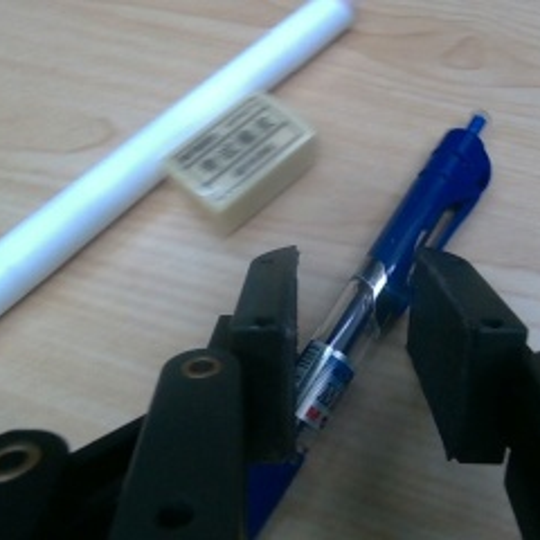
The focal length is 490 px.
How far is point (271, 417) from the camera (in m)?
0.072
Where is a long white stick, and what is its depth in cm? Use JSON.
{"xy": [111, 172], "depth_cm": 11.8}
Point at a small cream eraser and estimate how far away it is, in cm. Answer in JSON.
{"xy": [241, 158], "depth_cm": 11.7}
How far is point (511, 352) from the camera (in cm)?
7.0
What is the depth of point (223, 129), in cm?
12.0
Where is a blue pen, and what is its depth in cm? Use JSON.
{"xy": [394, 280], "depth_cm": 9.5}
